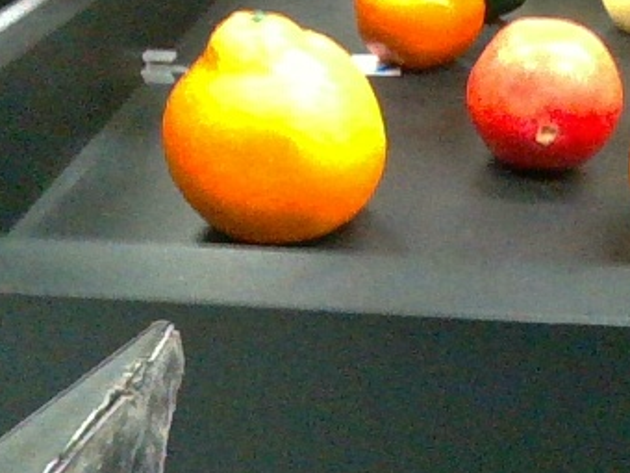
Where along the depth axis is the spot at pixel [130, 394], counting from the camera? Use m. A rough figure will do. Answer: Approximately 0.09 meters
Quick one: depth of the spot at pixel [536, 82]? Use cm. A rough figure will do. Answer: Approximately 32 centimeters
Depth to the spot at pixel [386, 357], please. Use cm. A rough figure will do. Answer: Approximately 19 centimeters
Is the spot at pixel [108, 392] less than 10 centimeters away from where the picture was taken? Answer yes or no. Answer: Yes
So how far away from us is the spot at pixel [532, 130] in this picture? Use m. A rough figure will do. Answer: Approximately 0.33 meters
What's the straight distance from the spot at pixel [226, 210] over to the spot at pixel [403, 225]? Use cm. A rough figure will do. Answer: Approximately 8 centimeters
